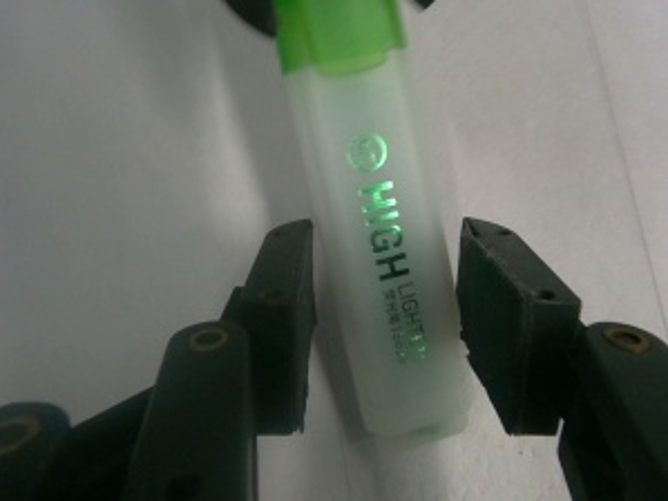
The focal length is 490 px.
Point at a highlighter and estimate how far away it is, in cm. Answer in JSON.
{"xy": [342, 43], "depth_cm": 7.2}
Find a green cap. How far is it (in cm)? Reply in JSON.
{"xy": [336, 3], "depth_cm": 7.1}
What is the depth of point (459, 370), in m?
0.090
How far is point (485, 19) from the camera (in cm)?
14.3
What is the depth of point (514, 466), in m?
0.118
